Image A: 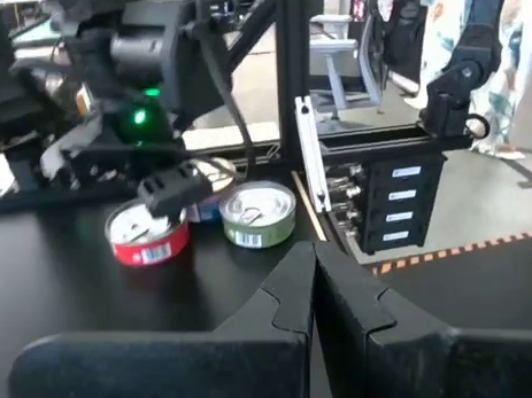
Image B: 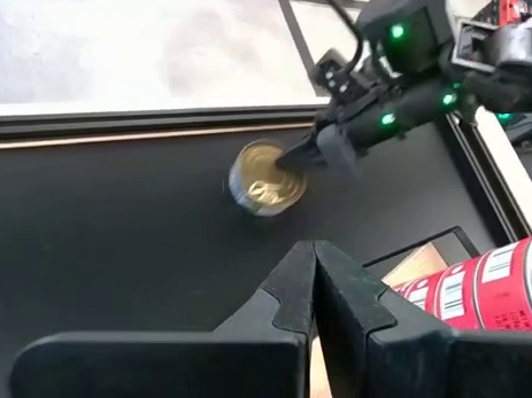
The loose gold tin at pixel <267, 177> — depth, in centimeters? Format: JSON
{"estimate_cm": 44.2}
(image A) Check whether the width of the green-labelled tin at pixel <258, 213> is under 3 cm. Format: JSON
{"estimate": false}
